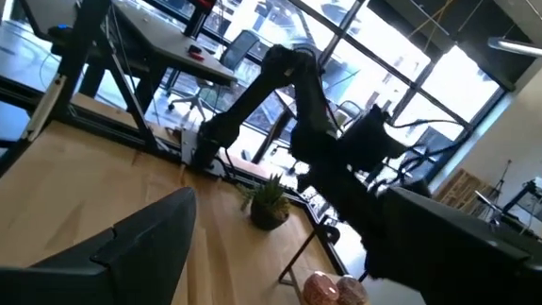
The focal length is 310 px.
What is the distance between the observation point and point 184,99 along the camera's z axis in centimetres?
367.2

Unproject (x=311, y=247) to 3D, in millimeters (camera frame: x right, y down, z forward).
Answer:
(108, 256, 827)

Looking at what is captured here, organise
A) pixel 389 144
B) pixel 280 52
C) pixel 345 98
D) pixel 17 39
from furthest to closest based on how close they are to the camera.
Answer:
pixel 345 98
pixel 17 39
pixel 280 52
pixel 389 144

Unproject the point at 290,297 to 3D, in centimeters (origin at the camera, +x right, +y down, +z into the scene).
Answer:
(4.0, 29.3, 62.1)

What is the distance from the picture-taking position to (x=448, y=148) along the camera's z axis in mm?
4905

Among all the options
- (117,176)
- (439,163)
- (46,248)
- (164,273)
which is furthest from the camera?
(439,163)

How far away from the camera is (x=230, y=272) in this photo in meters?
0.591

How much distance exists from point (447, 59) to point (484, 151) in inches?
60.40

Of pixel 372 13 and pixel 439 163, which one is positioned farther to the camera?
pixel 439 163

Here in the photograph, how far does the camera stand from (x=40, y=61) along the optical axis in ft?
8.329

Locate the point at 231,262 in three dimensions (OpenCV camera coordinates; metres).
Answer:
(-0.080, 0.219, 0.615)

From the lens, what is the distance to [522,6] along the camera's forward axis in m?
3.612

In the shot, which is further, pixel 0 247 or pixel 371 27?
pixel 371 27

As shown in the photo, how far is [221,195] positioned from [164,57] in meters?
0.673

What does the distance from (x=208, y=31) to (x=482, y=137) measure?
13.776 ft

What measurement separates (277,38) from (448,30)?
2.252 metres

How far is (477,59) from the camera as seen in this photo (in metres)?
4.211

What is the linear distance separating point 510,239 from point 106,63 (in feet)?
2.487

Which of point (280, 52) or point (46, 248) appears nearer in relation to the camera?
point (46, 248)

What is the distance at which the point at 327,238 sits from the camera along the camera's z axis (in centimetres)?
88.2

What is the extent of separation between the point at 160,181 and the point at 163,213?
2.212 ft

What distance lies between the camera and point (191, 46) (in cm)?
141.0

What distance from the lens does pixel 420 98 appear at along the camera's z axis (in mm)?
4512
